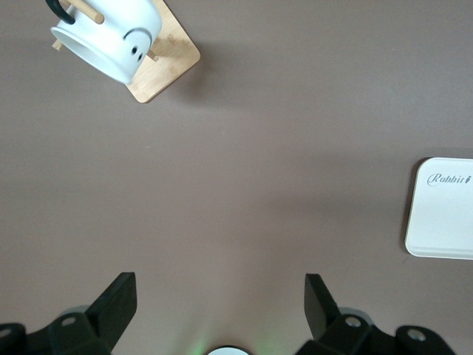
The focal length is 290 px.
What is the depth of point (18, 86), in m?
0.604
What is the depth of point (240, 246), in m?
0.653
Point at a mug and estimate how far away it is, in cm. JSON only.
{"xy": [114, 46], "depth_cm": 30.4}
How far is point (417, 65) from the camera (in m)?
0.559
